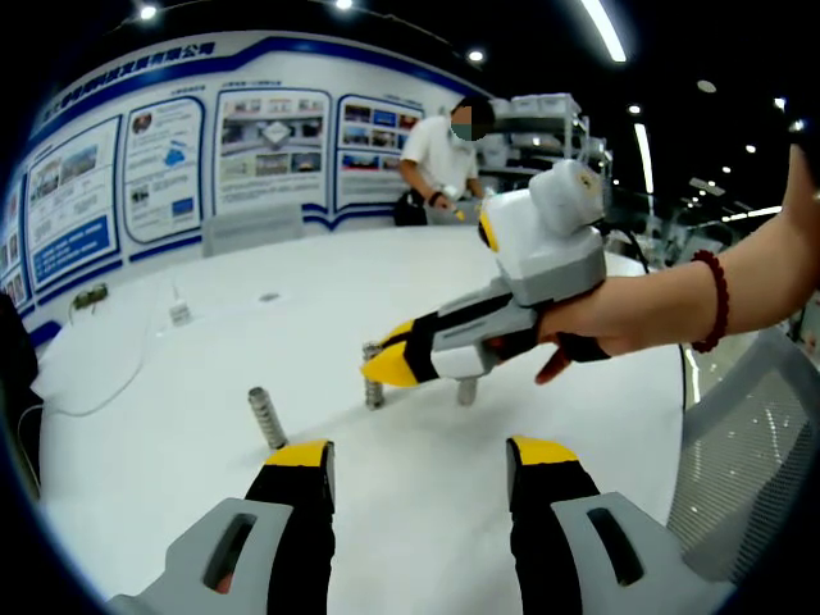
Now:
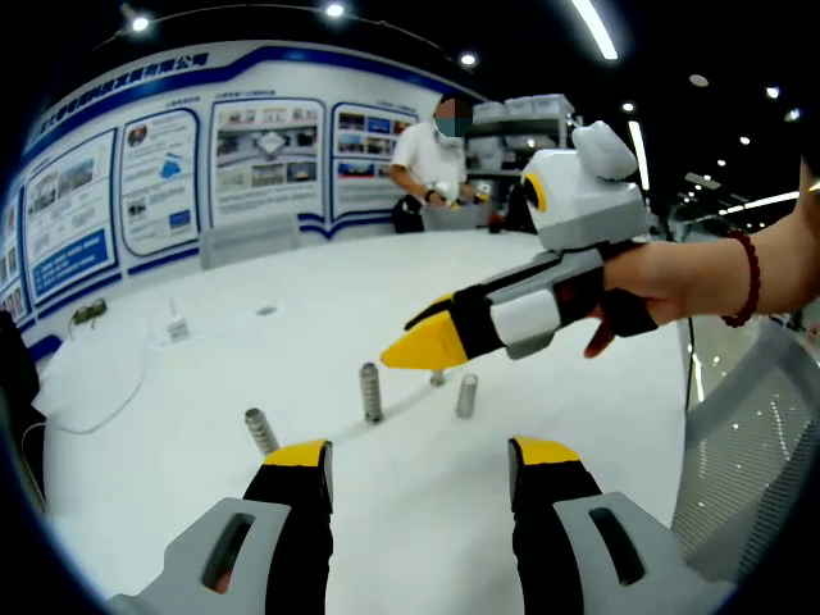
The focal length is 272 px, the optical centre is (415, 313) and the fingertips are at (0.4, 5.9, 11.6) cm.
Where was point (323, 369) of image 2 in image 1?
[325, 353]
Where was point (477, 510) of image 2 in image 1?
[476, 498]
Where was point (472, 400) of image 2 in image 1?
[473, 388]
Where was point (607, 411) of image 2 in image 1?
[605, 407]
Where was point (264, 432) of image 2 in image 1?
[267, 412]
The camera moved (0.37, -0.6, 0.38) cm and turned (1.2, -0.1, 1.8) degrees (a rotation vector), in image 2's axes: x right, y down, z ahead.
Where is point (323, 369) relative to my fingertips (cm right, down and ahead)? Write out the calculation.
Same point in image 1: (325, 353)
Lens distortion: small
Without the rotation = (325, 353) rotated by (-1.2, 0.1, -1.8) degrees = (327, 362)
Disparity in y = 362 − 369 = -7 px, too small to triangulate
Depth by eye ≈ 29.2 cm
Right of the camera ≈ -10.4 cm
Down from the camera ≈ 6.4 cm
From the fingertips = (right, down, depth) − fingertips = (-10.4, 6.4, 29.2) − (0.4, 5.9, 11.6) = (-10.8, 0.5, 17.6) cm
Would closing now pinch that exact spot? no
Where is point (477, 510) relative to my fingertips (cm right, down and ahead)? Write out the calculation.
Same point in image 1: (476, 498)
Lens distortion: too large to triangulate
Depth by eye ≈ 14.3 cm
Right of the camera ≈ 4.1 cm
Down from the camera ≈ 13.1 cm
From the fingertips = (right, down, depth) − fingertips = (4.1, 13.1, 14.3) − (0.4, 5.9, 11.6) = (3.7, 7.2, 2.7) cm
Would closing now pinch that exact spot? no
